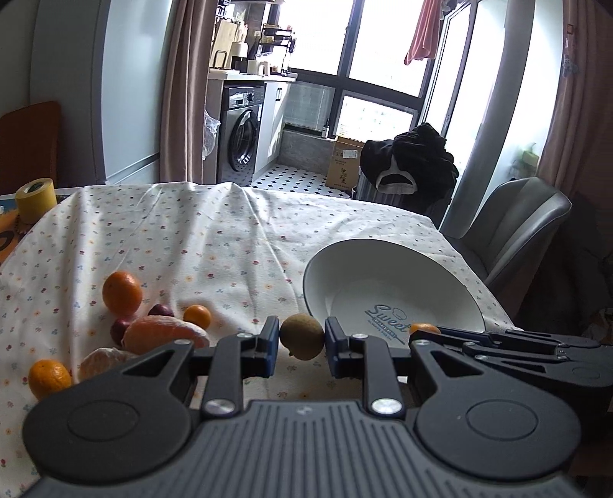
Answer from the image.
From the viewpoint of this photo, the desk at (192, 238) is 34 cm away.
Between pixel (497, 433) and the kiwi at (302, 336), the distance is 10 cm.
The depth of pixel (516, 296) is 97 cm.
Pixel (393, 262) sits 35 cm from the camera.
